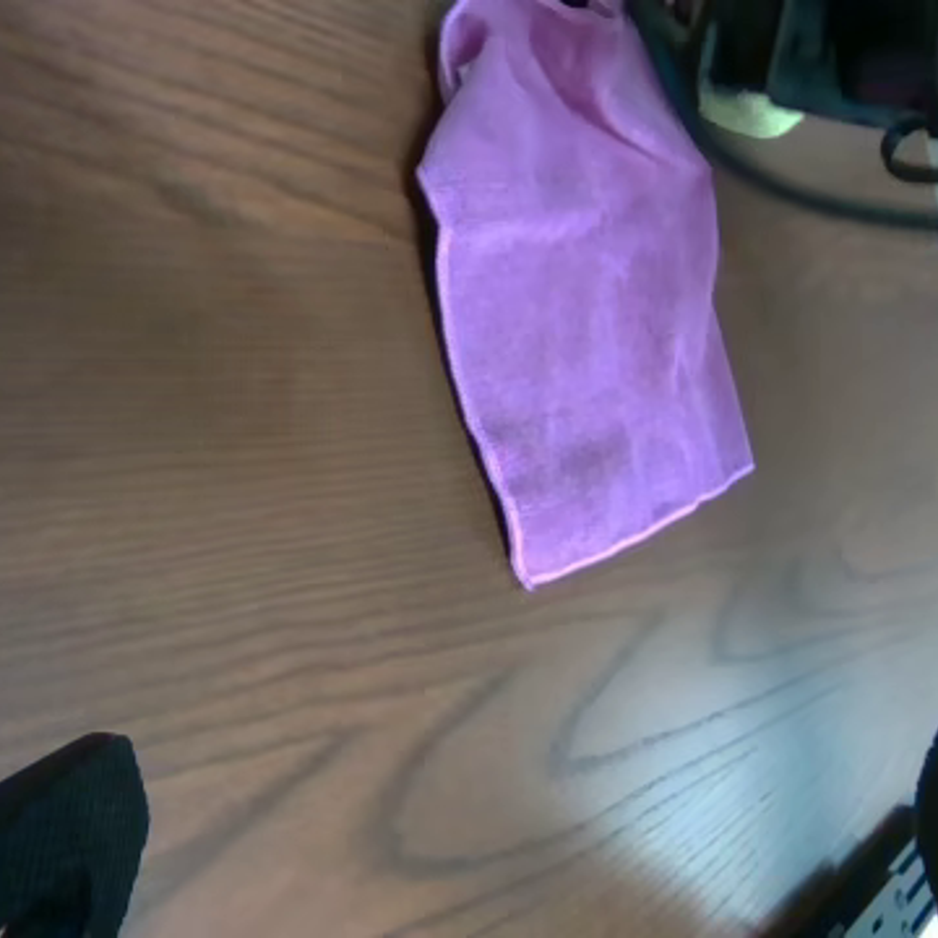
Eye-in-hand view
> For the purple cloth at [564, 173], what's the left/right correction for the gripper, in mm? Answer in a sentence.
Measured sideways from the fingers, the position of the purple cloth at [564, 173] is 25 mm to the right.
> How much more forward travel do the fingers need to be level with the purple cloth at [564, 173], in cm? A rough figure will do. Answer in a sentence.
Along where the gripper points, the separation between its tips and the purple cloth at [564, 173] is 38 cm.
